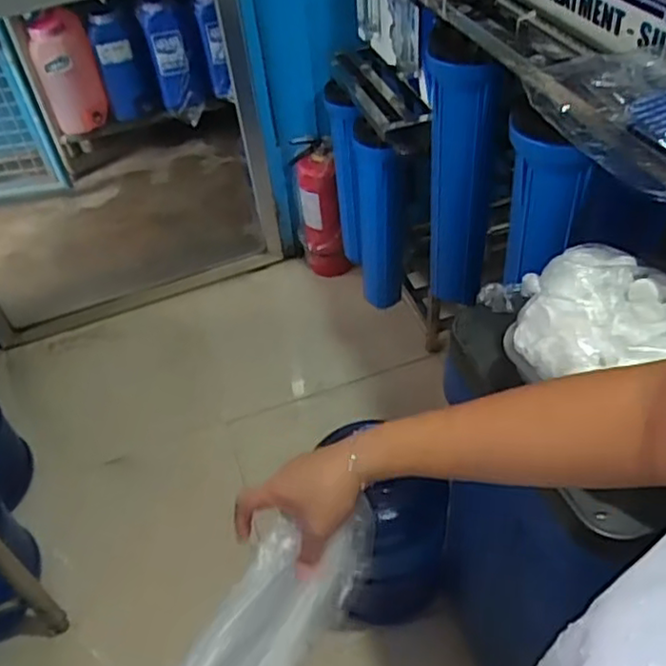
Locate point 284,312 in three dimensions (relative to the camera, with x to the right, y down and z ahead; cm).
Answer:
(-15.4, -7.0, 206.1)

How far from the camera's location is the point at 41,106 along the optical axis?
7.258ft

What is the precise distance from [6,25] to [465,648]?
2113mm

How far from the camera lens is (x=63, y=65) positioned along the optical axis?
2.17m

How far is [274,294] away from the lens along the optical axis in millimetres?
2041

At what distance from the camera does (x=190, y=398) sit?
80.27 inches

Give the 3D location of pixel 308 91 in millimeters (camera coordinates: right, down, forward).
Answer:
(-63, -625, 1628)

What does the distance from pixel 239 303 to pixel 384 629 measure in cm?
105.7

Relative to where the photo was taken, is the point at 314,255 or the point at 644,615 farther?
the point at 314,255

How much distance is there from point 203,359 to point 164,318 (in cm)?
17.8

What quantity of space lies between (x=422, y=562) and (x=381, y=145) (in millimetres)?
801

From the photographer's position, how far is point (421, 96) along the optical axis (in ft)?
4.35

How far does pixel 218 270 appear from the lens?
1987 mm

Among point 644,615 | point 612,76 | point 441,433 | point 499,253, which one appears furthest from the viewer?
point 499,253

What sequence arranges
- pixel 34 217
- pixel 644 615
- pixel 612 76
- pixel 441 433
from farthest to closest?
pixel 34 217
pixel 612 76
pixel 441 433
pixel 644 615

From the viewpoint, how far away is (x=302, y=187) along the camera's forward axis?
1.77 metres

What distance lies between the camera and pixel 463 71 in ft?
3.01

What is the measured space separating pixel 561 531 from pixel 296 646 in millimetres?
313

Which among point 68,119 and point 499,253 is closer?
point 499,253

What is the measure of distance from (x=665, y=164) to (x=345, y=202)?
1146mm

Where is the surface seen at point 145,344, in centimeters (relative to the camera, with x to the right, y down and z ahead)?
(-57.1, 3.1, 197.1)

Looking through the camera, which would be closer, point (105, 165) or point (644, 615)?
point (644, 615)

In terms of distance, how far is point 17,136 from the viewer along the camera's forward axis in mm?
2219
